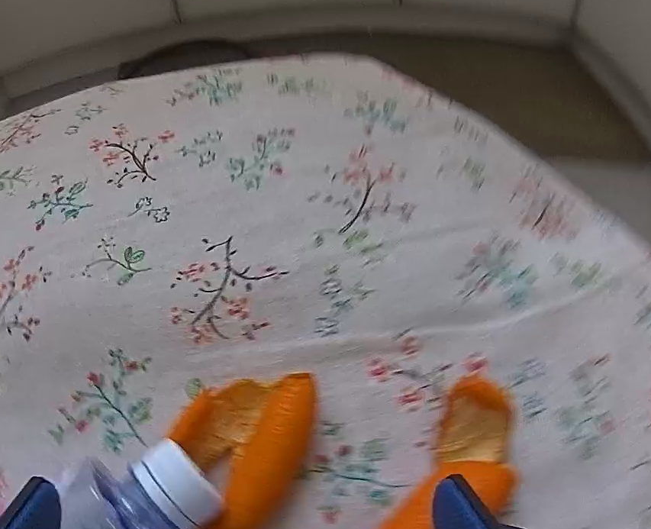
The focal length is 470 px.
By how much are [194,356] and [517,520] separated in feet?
0.500

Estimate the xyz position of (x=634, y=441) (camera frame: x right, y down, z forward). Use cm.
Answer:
(15.1, 7.3, 17.7)

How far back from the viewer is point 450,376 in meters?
0.193

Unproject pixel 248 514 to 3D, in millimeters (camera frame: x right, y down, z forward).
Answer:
(-25, 86, 145)

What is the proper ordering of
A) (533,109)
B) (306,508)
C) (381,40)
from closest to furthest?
(306,508), (533,109), (381,40)

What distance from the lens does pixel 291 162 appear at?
10.02 inches

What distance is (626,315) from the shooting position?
21.7 centimetres

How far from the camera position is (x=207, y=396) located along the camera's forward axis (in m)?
0.165

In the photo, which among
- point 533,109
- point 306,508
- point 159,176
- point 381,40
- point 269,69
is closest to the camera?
point 306,508

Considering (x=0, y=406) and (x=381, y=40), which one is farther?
(x=381, y=40)

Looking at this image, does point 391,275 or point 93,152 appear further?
point 93,152

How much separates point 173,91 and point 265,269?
156mm

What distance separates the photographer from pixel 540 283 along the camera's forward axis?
225 millimetres

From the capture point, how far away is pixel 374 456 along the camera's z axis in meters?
0.173

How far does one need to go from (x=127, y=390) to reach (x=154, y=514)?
0.072 metres

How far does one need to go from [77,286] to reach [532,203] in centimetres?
25.3

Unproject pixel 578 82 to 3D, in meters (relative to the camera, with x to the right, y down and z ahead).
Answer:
(0.533, -0.400, 0.831)

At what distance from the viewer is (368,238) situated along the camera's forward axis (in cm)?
22.9

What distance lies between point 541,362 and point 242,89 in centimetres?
23.6

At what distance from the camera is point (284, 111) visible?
0.922 ft

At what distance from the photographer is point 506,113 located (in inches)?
29.02

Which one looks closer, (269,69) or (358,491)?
(358,491)

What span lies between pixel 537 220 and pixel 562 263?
0.106 feet
